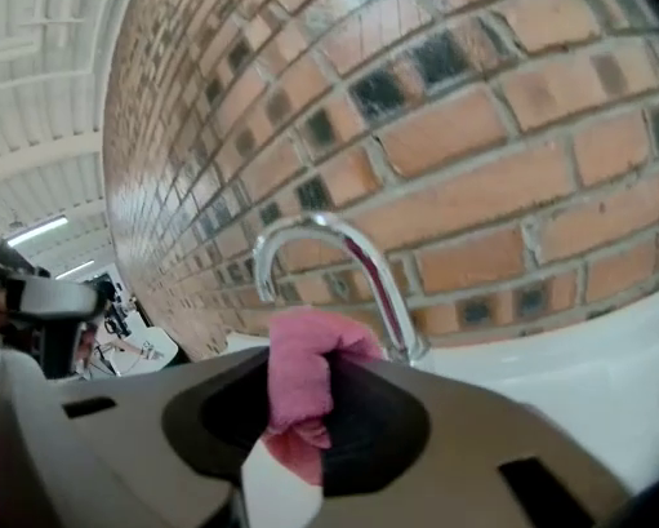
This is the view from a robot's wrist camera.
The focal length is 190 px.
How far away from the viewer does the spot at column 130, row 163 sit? 511 millimetres
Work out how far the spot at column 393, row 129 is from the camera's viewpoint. 162 millimetres
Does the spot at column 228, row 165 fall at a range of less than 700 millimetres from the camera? yes
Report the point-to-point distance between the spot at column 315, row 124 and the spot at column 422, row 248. 181 millimetres
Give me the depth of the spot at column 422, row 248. 202 millimetres
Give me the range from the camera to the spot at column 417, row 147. 162 millimetres
